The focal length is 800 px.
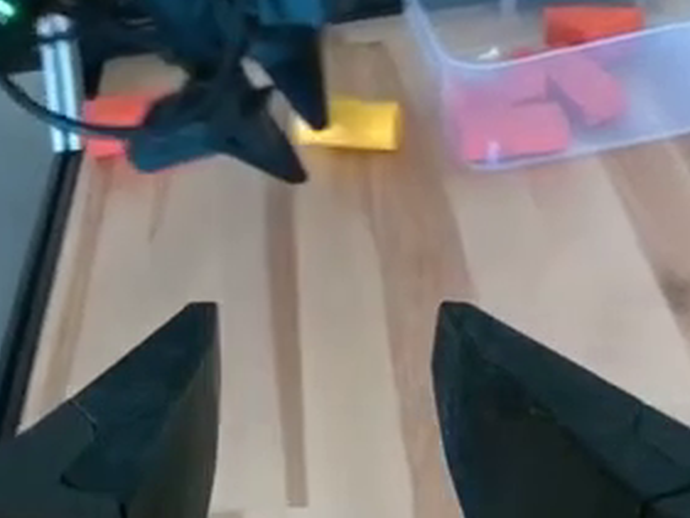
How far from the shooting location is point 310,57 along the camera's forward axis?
1.473 feet

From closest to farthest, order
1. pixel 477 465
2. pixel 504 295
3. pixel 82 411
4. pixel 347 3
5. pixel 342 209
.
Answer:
pixel 82 411 → pixel 477 465 → pixel 347 3 → pixel 504 295 → pixel 342 209

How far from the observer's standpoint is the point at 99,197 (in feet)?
1.620

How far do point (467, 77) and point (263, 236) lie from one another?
0.143 m

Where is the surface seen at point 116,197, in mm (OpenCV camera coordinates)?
(-146, -39, 492)

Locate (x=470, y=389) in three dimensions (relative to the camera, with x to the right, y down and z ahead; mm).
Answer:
(14, 14, 92)

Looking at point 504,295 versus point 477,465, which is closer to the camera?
point 477,465

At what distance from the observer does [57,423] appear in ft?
0.225

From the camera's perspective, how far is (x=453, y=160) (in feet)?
1.586

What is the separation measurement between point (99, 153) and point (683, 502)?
0.503 metres

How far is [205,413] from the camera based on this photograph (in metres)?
0.089

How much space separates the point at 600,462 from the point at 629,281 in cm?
36.6

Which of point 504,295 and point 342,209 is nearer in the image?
point 504,295

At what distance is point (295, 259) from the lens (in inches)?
17.49

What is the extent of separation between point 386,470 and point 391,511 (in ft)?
0.062

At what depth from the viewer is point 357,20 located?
599mm

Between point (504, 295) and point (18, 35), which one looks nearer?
point (18, 35)

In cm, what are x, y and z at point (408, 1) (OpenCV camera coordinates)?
(3.8, -15.8, 48.5)

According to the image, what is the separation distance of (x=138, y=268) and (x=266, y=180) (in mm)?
97

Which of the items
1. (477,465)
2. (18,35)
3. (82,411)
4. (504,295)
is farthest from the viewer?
(504,295)

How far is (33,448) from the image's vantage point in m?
0.064

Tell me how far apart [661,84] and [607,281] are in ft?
0.385

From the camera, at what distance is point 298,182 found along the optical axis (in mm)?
451
